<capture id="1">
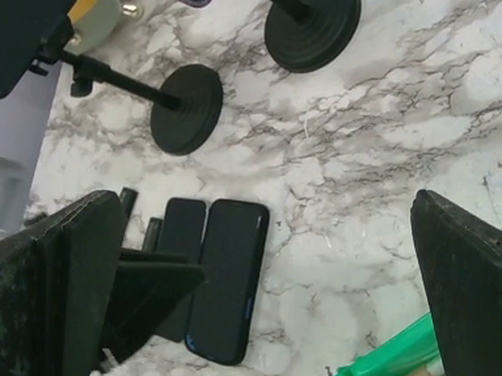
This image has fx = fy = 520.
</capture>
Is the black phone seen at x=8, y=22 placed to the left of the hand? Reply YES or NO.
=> YES
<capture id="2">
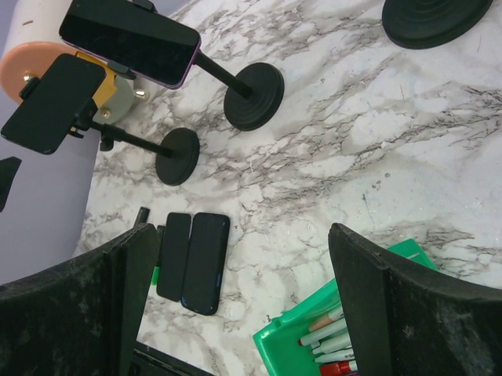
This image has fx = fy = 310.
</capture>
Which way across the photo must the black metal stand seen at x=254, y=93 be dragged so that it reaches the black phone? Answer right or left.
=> Left
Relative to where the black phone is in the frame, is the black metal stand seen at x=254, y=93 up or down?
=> Up
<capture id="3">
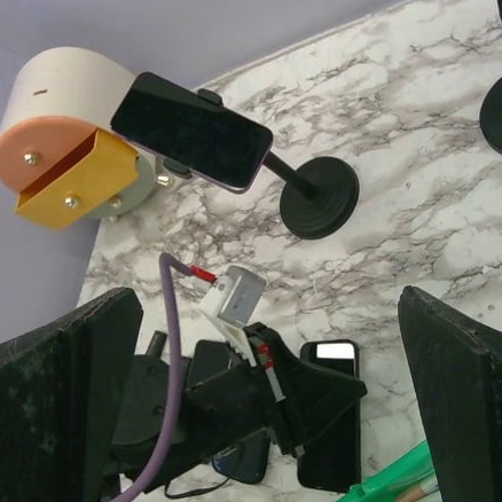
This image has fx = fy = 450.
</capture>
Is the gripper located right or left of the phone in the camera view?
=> Right
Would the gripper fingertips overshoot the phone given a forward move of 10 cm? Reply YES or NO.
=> NO
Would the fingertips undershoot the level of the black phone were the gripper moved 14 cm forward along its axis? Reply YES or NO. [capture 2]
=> YES
